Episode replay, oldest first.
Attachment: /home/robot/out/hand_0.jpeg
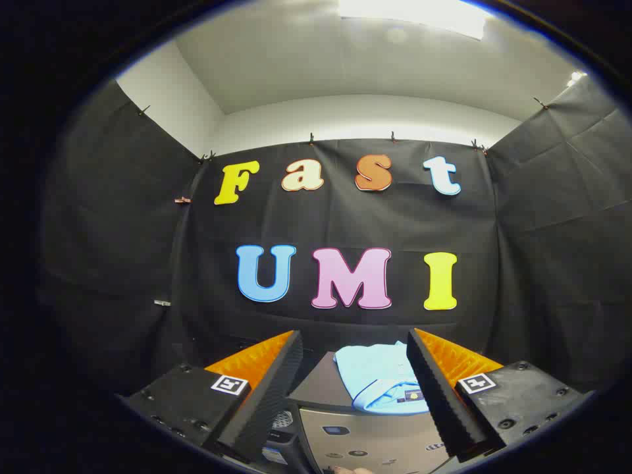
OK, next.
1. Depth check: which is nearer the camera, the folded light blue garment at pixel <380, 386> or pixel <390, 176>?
folded light blue garment at pixel <380, 386>
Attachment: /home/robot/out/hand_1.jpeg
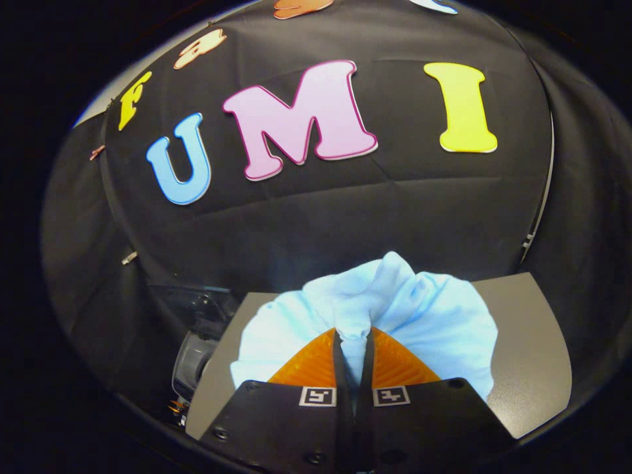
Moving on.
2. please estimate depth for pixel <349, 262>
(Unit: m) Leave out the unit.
0.658
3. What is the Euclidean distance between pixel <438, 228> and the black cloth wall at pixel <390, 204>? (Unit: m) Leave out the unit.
0.164
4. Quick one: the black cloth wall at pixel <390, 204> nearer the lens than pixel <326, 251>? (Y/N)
Y
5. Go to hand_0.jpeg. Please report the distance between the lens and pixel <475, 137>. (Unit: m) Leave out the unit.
1.327
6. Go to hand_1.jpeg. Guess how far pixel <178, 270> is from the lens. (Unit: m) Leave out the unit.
0.905
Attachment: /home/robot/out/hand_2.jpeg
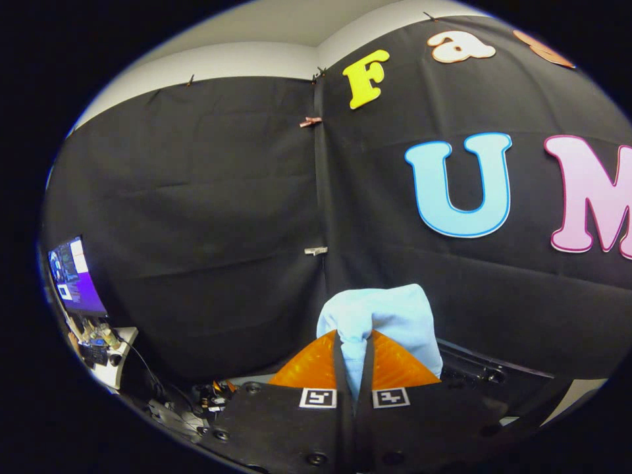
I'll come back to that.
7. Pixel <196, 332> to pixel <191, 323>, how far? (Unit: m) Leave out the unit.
0.058
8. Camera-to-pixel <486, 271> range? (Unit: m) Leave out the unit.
0.457
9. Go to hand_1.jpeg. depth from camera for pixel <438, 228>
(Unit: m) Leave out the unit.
0.536
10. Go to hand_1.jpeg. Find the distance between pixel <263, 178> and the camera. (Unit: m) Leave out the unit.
0.558
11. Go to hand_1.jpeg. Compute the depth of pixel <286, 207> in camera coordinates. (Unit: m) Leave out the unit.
0.595
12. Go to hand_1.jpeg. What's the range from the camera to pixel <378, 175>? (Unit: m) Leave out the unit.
0.496
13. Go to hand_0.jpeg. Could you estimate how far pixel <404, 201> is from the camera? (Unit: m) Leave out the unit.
1.028
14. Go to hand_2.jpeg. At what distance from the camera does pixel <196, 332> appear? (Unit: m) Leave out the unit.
0.792
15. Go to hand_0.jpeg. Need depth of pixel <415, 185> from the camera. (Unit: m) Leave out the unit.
1.051
